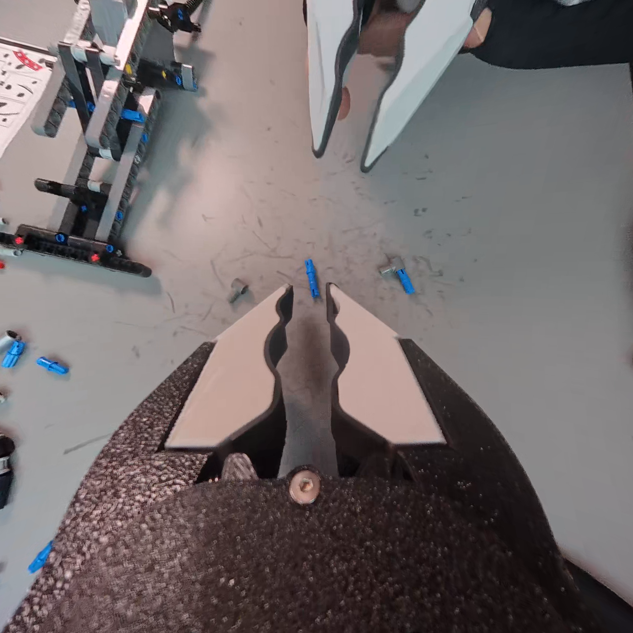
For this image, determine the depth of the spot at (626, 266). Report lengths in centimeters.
17.3 cm.
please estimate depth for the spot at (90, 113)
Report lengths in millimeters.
163 mm.
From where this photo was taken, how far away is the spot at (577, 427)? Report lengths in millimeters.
150 mm.
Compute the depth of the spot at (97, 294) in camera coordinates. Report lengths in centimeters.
16.8 cm.
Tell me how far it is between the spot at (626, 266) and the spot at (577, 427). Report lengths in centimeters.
11.2 cm.
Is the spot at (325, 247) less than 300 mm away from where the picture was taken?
Yep.
